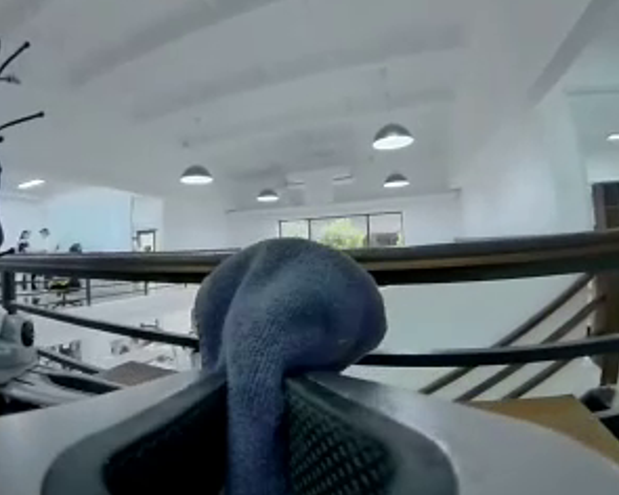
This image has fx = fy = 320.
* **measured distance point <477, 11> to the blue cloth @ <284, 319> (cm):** 464
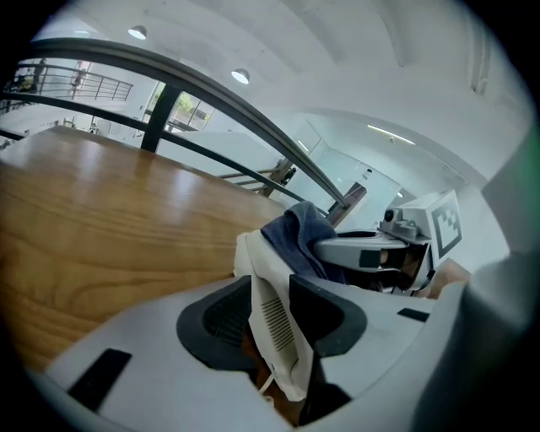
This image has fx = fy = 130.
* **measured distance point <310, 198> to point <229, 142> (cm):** 305
